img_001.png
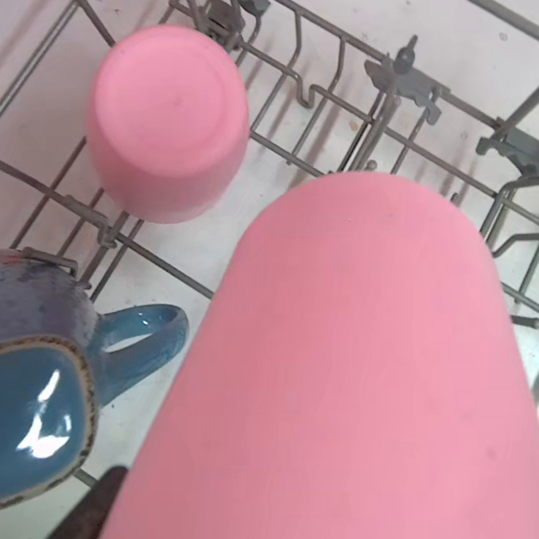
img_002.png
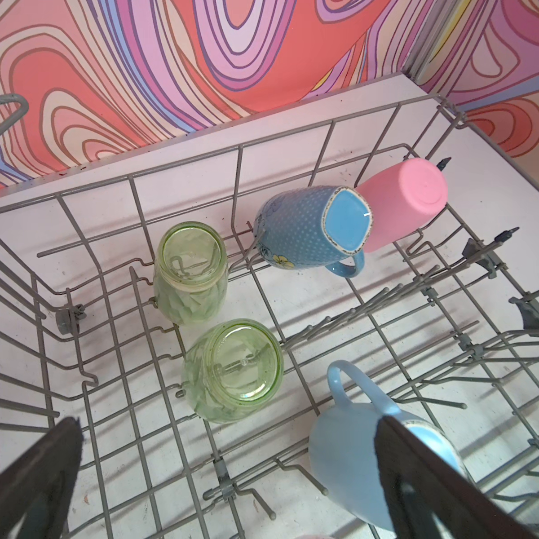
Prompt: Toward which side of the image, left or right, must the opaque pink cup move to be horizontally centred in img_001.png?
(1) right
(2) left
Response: (1)

